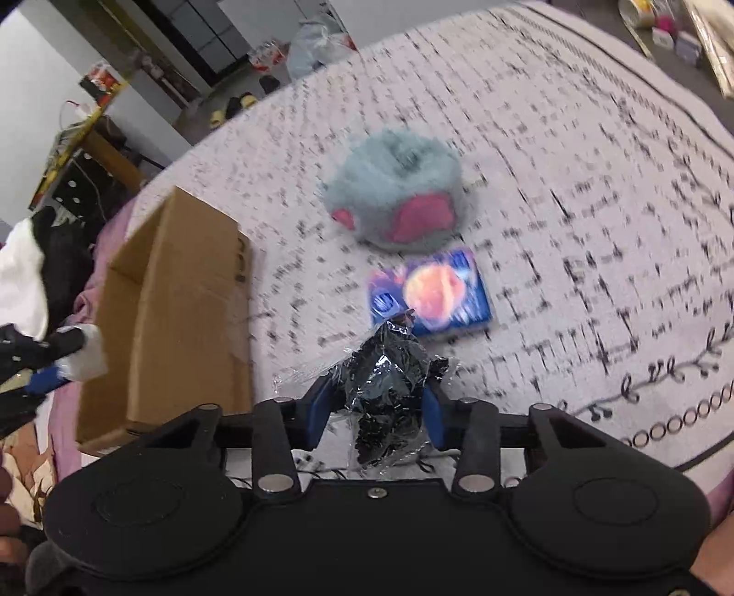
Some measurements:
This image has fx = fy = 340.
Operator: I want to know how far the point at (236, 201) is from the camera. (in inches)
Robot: about 15.3 inches
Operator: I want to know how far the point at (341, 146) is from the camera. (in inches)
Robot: about 13.6 inches
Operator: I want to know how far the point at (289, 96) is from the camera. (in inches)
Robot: about 19.1 inches
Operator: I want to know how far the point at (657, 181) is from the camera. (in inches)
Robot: about 7.0 inches
